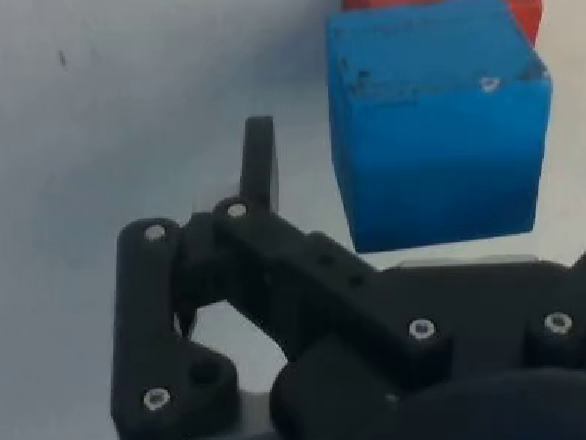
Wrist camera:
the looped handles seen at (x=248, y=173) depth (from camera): not visible
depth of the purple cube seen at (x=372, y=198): can't see any purple cube
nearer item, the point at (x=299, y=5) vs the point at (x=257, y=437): the point at (x=257, y=437)
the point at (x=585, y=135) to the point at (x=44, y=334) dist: 235mm
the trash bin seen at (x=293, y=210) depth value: no trash bin visible
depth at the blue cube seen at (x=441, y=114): 202mm
